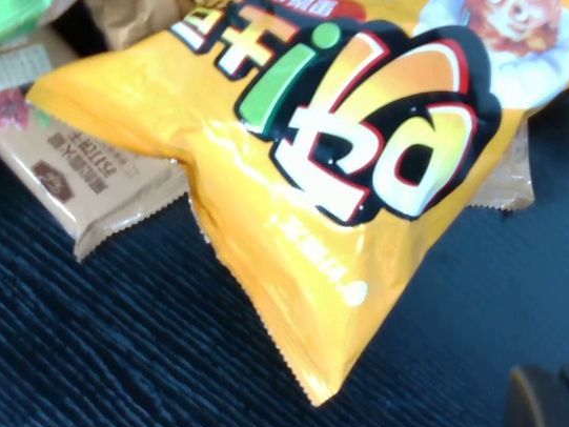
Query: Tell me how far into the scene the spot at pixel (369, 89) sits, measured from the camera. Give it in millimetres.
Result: 222
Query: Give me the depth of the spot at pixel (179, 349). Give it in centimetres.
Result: 27.0
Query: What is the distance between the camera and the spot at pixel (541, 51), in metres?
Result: 0.228
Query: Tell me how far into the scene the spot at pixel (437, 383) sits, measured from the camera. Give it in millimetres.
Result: 280
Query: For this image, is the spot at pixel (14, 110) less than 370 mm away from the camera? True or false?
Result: true
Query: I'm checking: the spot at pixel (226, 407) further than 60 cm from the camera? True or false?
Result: false
